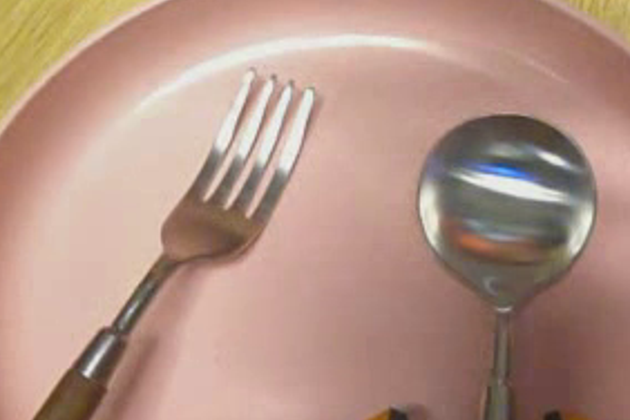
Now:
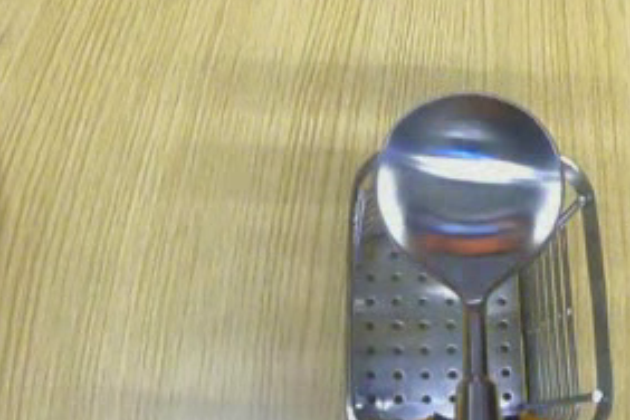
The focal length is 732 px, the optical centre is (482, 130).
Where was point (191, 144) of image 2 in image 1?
out of view
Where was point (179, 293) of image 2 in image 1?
out of view
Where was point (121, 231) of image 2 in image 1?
out of view
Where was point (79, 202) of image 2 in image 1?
out of view
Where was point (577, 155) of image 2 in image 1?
out of view
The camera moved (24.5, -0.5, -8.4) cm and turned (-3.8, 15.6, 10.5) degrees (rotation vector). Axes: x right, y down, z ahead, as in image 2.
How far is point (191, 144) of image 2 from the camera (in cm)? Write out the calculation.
Match in image 1: out of view, so can't triangulate
Depth: about 31.8 cm
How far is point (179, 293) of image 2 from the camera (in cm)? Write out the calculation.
Match in image 1: out of view, so can't triangulate
Depth: about 28.5 cm
